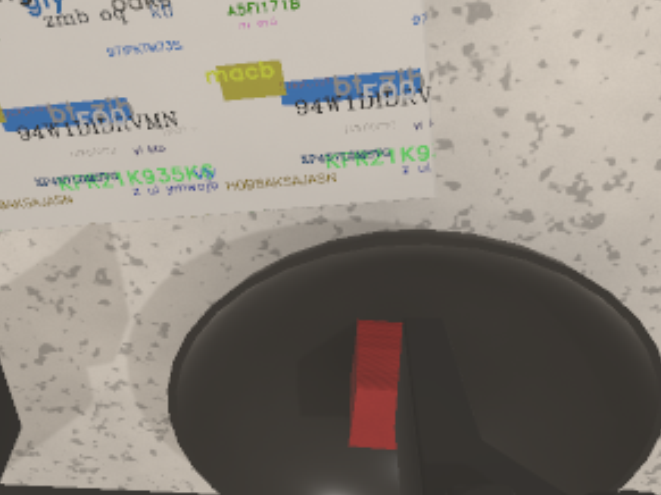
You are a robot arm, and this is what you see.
Determine the distance from the spot at [639, 400] to the spot at [76, 146]. (Unit: inches) Leave out the unit.

7.6

Camera distance of the box seen at [171, 44]? (Unit: inches) Leave out the unit.

7.4

camera to the block seen at [375, 384] distance pls
(Unit: inches) Leave out the unit.

10.0

the depth at the bowl seen at [509, 344]? (Unit: inches) Leave out the unit.

11.0

